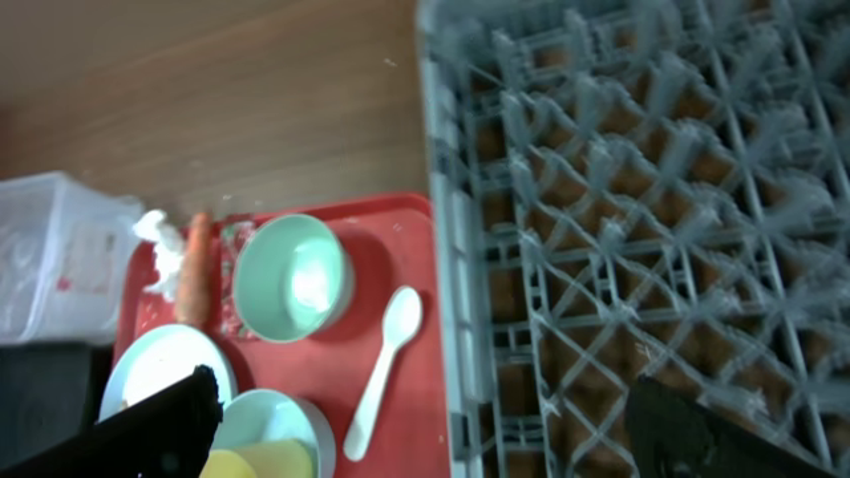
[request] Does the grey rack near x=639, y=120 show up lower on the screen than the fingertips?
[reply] No.
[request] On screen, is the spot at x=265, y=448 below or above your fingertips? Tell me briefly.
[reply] The spot at x=265, y=448 appears below the fingertips in the shot.
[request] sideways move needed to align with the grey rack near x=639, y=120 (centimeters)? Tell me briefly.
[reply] Probably 17.9 centimeters right.
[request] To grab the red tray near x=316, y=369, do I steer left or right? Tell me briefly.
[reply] The answer is left.
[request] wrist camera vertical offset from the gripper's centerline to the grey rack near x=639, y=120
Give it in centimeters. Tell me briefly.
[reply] Move 1.2 centimeters up.
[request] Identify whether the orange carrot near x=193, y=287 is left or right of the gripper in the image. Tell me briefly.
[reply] Hmm, left.
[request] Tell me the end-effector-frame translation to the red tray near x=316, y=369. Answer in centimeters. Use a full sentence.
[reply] Move the gripper 10.1 centimeters left, 21.4 centimeters down and 24.9 centimeters forward.
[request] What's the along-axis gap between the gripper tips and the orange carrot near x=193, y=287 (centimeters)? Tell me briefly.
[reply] Estimated 31.4 centimeters.
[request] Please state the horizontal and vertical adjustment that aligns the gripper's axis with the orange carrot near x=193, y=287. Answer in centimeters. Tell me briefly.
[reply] The gripper should go 24.2 centimeters left and 16.4 centimeters down.
